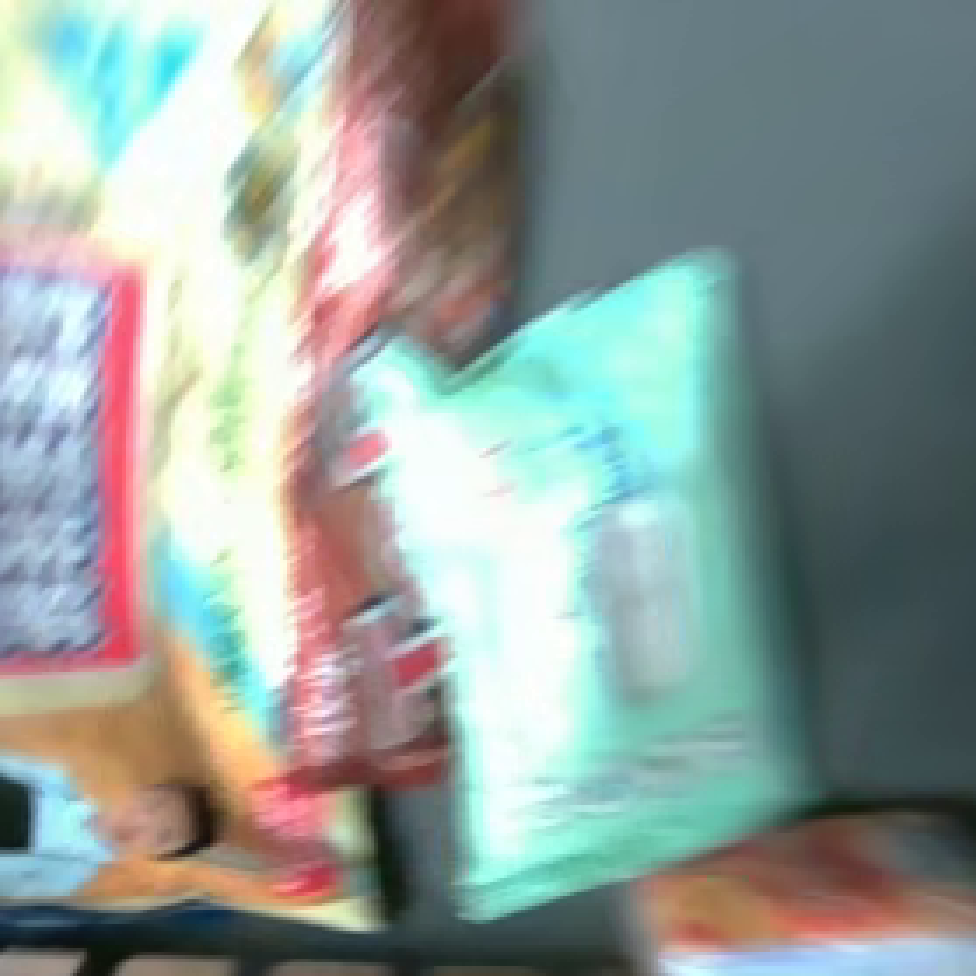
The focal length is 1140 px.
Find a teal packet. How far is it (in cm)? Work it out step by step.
Pixel: (561, 488)
Opposite edges: (539, 320), (654, 864)
Apparent size = sqrt((654 - 539)^2 + (864 - 320)^2) = 556 px
True size: about 12.2 cm
Depth = focal length * true size / apparent size = 1140 * 12.2 / 556 = 25.0 cm
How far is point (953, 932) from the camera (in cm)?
22.6
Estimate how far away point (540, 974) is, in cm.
26.7
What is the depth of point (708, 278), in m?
0.25
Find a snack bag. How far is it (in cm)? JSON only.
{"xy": [33, 250], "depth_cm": 22.8}
